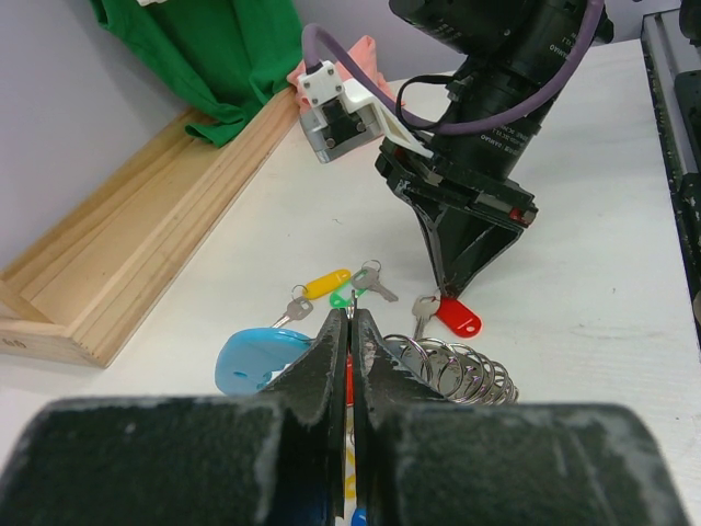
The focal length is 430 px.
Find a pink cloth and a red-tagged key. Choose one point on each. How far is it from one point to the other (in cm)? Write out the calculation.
Pink cloth: pixel (364, 52), depth ≈ 66.6 cm
Red-tagged key: pixel (461, 320), depth ≈ 32.1 cm
Gap in the image plane ≈ 37.9 cm
Depth gap = 66.6 - 32.1 = 34.5 cm
Straight-line distance = √(gap in the image plane² + depth gap²) = √(37.9² + 34.5²) = 51.3 cm
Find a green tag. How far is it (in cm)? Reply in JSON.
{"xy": [342, 298], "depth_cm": 38.0}
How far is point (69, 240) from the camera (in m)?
0.597
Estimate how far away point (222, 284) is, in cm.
45.3
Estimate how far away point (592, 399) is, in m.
0.255
